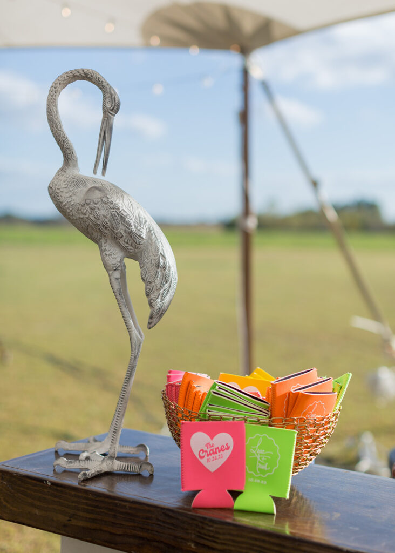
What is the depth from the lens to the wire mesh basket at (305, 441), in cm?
81.8
